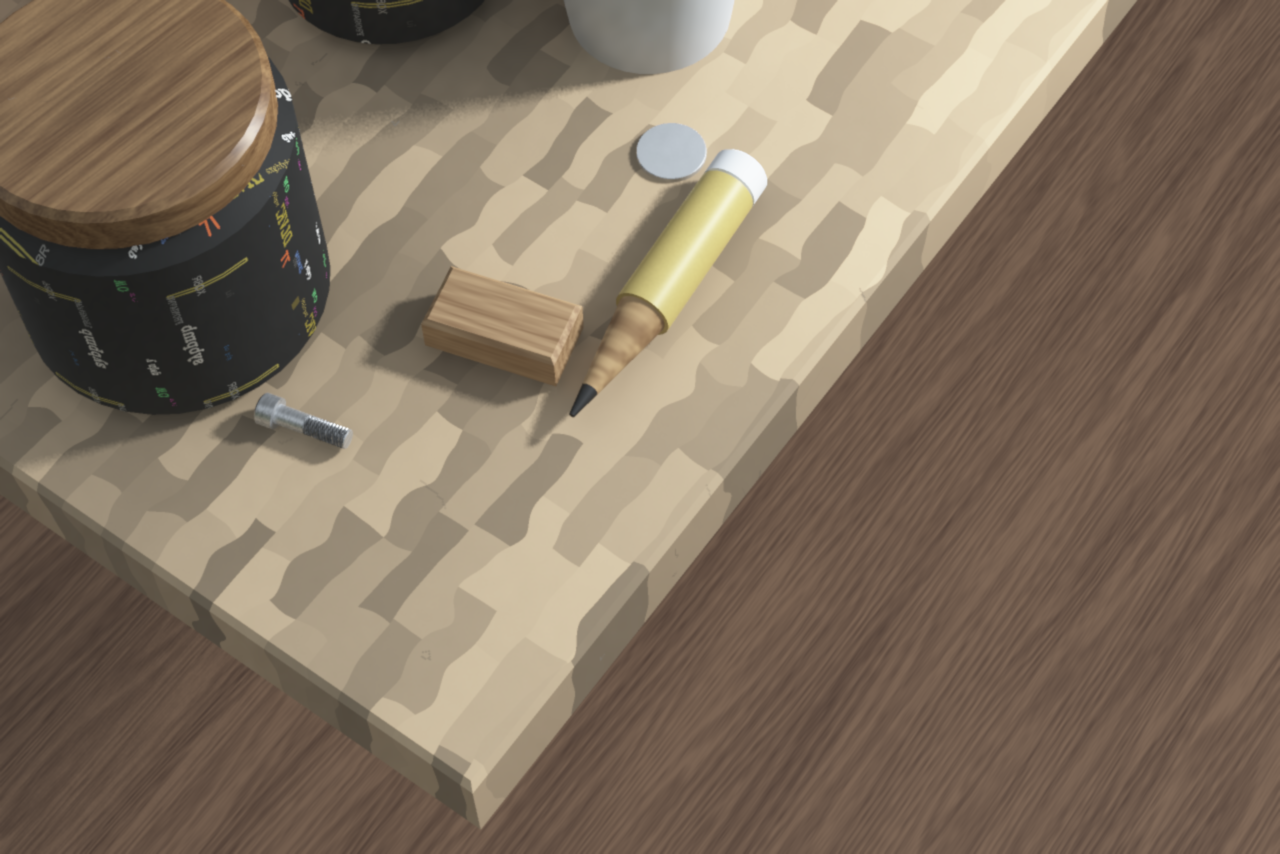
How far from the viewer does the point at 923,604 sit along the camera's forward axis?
4.521ft

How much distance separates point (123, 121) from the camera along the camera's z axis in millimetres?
574

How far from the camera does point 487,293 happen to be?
2.105 feet

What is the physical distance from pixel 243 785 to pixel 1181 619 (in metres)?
0.57

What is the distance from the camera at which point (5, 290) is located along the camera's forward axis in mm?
662

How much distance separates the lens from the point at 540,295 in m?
0.64

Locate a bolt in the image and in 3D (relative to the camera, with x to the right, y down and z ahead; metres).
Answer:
(299,421), at (-0.095, -0.002, 0.629)

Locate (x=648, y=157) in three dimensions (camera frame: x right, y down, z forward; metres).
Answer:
(0.003, -0.081, 0.680)

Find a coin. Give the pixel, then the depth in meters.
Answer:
[671,152], 0.681 meters

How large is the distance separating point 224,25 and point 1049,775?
2.840 feet

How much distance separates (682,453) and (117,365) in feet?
0.51

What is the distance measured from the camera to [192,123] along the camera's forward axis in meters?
0.57

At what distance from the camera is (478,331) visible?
0.64m

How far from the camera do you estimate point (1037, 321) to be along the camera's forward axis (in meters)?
1.48

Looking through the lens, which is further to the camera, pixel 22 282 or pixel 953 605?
pixel 953 605

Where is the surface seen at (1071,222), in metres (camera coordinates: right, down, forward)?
(0.291, -0.138, 1.522)

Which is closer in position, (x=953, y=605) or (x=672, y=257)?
(x=672, y=257)

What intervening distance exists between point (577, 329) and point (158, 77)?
0.453 ft

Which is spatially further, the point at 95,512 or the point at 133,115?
the point at 95,512
